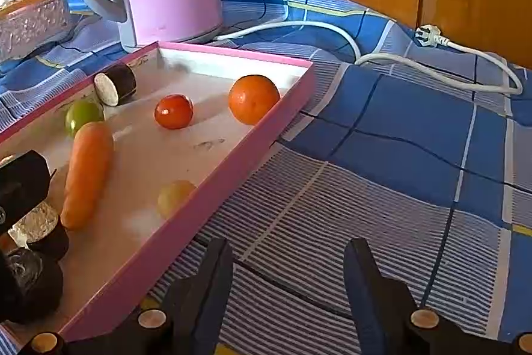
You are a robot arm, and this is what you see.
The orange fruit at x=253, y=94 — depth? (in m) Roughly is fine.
0.27 metres.
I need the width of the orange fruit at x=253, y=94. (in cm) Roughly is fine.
4 centimetres.
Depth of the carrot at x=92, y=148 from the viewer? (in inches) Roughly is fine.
9 inches.
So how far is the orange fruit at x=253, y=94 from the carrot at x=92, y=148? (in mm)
122 millimetres.
